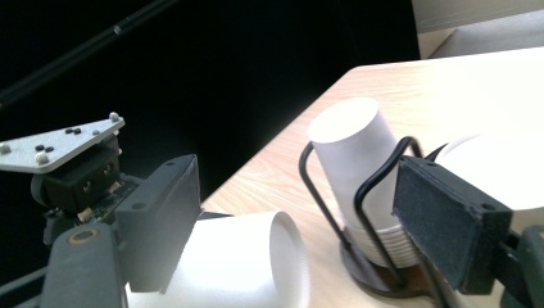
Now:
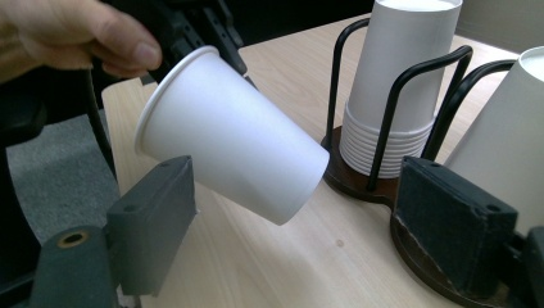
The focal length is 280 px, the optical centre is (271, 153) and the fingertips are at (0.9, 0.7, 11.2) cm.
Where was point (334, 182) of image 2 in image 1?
[366, 287]
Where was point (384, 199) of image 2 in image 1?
[422, 291]
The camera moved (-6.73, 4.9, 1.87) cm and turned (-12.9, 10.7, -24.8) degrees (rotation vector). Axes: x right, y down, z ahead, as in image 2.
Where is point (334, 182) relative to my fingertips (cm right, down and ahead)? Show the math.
Same point in image 1: (366, 287)
Lens distortion: small
Corrected for the turn = (366, 287) rotated by (12.9, -10.7, 24.8) degrees = (262, 228)
Parallax in x = 262 - 334 = -72 px
Pixels from centre = 262 - 271 = -9 px
Depth = (focal length · move right - pixels from centre · move ahead) / parallax = (280 · (-6.73) - (-9) · 1.87) / (-72) = (-1884.4 - (-16.83)) / (-72) = -1867.57 / (-72) = 25.9 cm
Right of the camera = (x - centre x) · depth / focal length = (334 - 271) · 25.9 / 280 = 5.8 cm
Down from the camera = (y - centre y) · depth / focal length = (182 - 153) · 25.9 / 280 = 2.7 cm
Offset = (right, down, depth) - fingertips = (5.8, 2.7, 25.9) - (0.9, 0.7, 11.2) = (4.9, 2.0, 14.7) cm
Would the fingertips close on that exact spot? no
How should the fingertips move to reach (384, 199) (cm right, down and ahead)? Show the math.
Same point in image 1: (422, 291)
Lens distortion: small
Corrected for the turn = (422, 291) rotated by (12.9, -10.7, 24.8) degrees = (304, 247)
Parallax in x = 304 - 384 = -80 px
Pixels from centre = 304 - 271 = 33 px
Depth = (focal length · move right - pixels from centre · move ahead) / parallax = (280 · (-6.73) - 33 · 1.87) / (-80) = (-1884.4 - 61.71) / (-80) = -1946.11 / (-80) = 24.3 cm
Right of the camera = (x - centre x) · depth / focal length = (384 - 271) · 24.3 / 280 = 9.8 cm
Down from the camera = (y - centre y) · depth / focal length = (199 - 153) · 24.3 / 280 = 4.0 cm
Offset = (right, down, depth) - fingertips = (9.8, 4.0, 24.3) - (0.9, 0.7, 11.2) = (8.9, 3.3, 13.1) cm
Would the fingertips close on that exact spot? no
